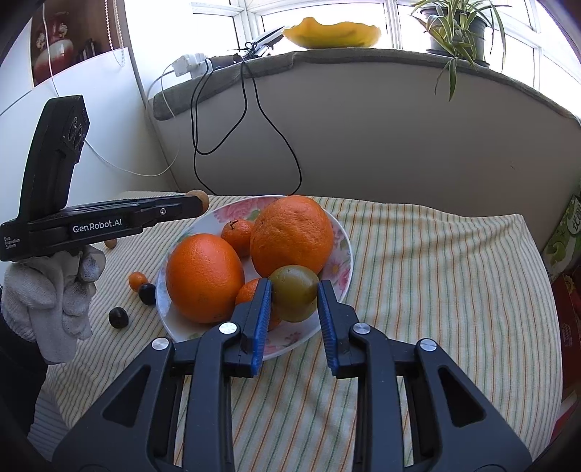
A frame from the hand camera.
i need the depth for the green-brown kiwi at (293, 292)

0.11 m

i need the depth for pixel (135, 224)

0.11 m

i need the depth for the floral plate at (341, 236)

0.19 m

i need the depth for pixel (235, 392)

0.13 m

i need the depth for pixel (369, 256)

0.20 m

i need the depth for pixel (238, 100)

0.39 m

